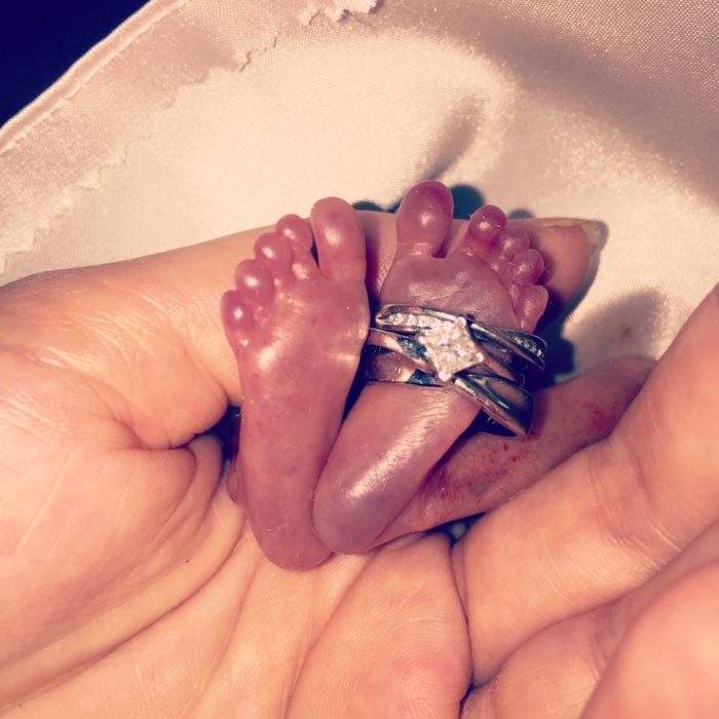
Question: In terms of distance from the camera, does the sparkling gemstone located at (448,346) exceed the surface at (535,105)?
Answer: no

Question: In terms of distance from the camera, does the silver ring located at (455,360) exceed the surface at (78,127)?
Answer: no

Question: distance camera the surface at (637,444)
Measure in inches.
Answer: 5.1 in

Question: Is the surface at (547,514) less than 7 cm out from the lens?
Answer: no

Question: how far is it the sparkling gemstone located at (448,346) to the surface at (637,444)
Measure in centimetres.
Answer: 2.7 cm

